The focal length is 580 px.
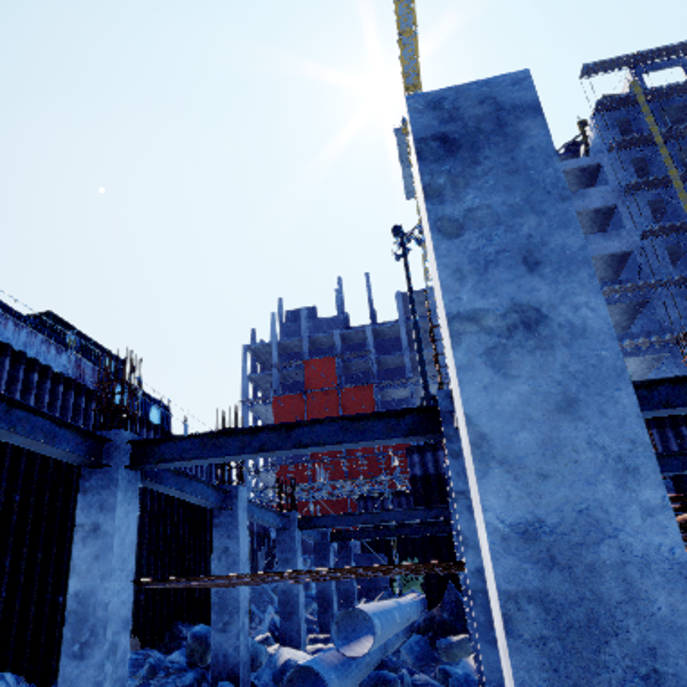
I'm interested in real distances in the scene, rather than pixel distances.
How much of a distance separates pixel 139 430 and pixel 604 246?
37463 mm

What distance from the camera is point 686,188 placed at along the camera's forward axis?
44433 millimetres

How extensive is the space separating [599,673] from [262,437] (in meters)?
6.32

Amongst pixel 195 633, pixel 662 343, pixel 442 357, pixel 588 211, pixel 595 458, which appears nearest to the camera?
pixel 595 458

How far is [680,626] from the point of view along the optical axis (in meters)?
1.95

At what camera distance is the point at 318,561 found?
70.1 ft

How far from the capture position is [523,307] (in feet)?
7.94

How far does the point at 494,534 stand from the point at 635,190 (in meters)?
48.8

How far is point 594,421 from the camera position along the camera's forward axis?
7.28 feet

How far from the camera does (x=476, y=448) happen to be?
7.38 feet

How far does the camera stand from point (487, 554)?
7.34 ft

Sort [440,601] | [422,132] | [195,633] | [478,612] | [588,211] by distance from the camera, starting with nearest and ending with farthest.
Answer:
[422,132] → [478,612] → [195,633] → [440,601] → [588,211]

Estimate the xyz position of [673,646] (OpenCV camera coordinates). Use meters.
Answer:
(1.00, 0.93, 1.94)

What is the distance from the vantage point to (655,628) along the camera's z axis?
1.96 metres

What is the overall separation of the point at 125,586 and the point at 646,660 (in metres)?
7.23

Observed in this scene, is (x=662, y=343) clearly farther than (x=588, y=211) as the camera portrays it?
No

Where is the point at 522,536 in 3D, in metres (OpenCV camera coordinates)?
(0.61, 0.66, 2.12)

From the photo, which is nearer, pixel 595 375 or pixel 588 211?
pixel 595 375

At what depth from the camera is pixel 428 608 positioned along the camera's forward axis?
22791mm

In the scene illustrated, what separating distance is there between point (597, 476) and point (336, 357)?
65.9 m

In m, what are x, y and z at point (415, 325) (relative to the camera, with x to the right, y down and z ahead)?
(3.25, -0.91, 27.58)

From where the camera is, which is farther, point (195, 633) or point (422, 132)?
point (195, 633)

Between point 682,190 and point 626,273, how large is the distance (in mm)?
7248
